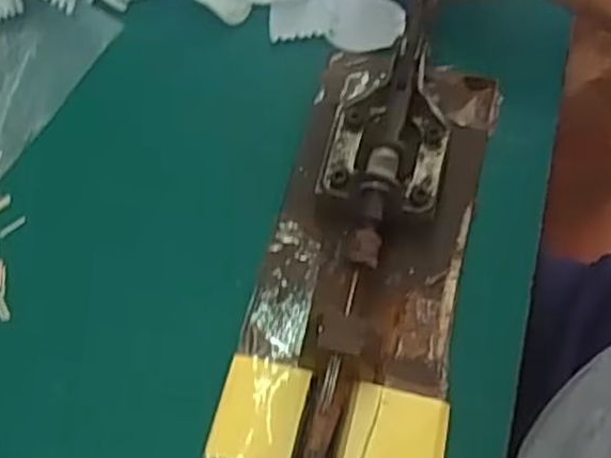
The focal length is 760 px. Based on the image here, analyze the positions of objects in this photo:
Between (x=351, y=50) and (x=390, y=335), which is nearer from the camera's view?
(x=390, y=335)

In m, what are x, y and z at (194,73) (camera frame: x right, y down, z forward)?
(-0.063, -0.089, 0.442)

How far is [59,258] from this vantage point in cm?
40.9

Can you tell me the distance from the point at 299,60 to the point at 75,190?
0.481 feet

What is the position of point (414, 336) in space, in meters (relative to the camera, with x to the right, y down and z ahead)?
(0.054, 0.053, 0.375)

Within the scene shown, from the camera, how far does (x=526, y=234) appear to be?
0.401 m

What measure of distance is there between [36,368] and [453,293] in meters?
0.214

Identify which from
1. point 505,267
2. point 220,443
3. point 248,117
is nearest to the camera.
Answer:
point 220,443

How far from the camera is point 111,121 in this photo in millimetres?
430

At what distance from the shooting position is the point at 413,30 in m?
0.378

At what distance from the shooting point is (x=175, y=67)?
1.447ft

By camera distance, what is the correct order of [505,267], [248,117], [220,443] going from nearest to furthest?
[220,443] < [505,267] < [248,117]

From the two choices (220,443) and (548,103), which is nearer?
(220,443)

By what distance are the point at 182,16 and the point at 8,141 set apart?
0.401 ft

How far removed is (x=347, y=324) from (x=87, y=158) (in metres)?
0.188

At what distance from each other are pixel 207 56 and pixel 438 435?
0.813 ft

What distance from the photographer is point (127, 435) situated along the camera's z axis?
38.6 cm

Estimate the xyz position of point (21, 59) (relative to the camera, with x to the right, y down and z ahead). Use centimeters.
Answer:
(-16.4, -9.8, 44.9)

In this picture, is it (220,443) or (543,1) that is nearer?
(220,443)

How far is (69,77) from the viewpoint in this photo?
0.444 m

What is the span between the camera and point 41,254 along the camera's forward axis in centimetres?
40.8

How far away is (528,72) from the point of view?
16.90 inches

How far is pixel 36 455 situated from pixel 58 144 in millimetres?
168
